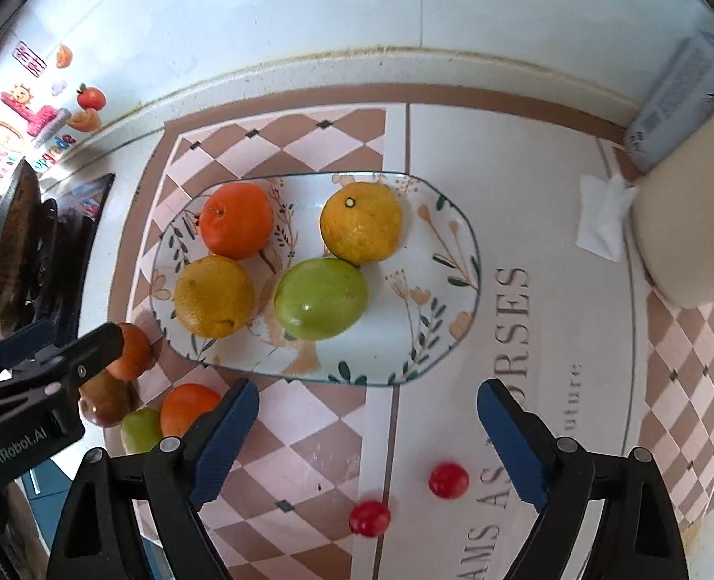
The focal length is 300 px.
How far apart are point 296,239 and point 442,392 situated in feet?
0.557

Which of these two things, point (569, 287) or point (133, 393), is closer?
point (569, 287)

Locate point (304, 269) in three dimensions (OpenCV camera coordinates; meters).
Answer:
(-0.033, -0.013, 0.190)

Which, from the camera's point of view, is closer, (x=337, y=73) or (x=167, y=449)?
(x=167, y=449)

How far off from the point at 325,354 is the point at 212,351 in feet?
0.316

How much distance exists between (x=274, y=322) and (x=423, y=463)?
162 millimetres

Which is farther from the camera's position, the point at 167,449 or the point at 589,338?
the point at 589,338

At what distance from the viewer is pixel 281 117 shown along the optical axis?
29.1 cm

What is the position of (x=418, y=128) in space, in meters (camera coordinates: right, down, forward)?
(0.059, -0.161, 0.264)

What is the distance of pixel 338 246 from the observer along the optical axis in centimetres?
19.8

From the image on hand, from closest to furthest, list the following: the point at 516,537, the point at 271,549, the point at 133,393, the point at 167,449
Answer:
1. the point at 167,449
2. the point at 516,537
3. the point at 271,549
4. the point at 133,393

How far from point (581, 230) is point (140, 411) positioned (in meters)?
0.433

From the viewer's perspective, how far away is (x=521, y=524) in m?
0.174

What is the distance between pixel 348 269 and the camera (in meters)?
0.193

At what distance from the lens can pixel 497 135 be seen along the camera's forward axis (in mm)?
251

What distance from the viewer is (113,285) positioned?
283 millimetres

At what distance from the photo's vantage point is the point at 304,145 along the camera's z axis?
277mm

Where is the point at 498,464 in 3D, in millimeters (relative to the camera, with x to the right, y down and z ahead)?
(112, 139, 192)

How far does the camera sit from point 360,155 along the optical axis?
265 millimetres

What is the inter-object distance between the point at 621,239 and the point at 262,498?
0.410 metres

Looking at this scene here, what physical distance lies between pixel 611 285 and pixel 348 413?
0.859 ft

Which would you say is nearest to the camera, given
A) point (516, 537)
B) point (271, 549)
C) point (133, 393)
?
point (516, 537)

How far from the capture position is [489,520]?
0.593 feet
